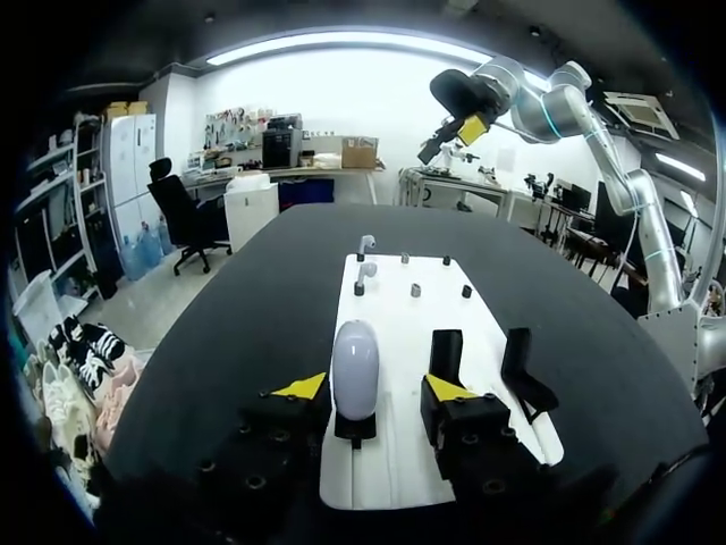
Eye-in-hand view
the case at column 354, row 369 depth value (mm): 106
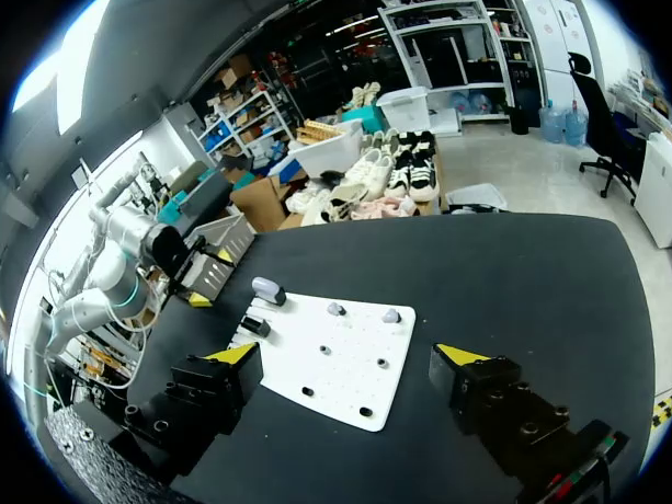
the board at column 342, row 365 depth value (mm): 259
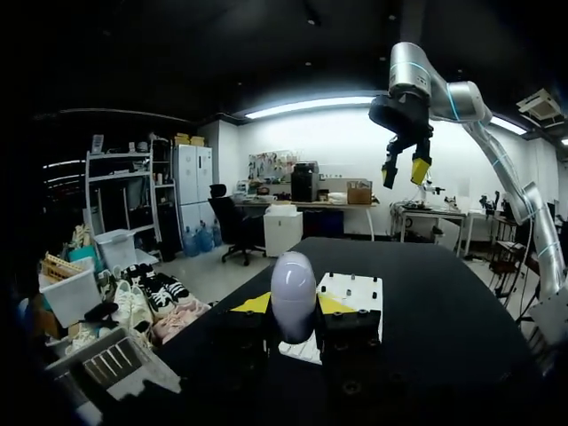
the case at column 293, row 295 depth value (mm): 81
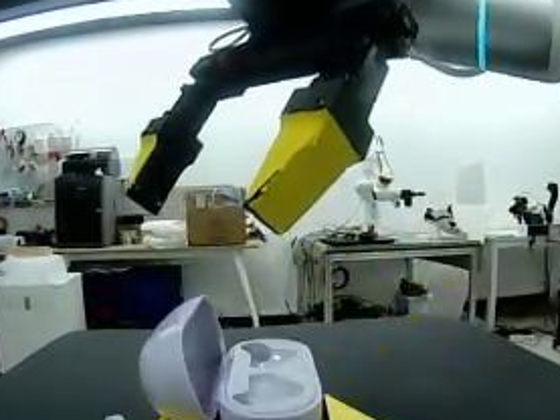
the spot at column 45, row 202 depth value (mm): 2935
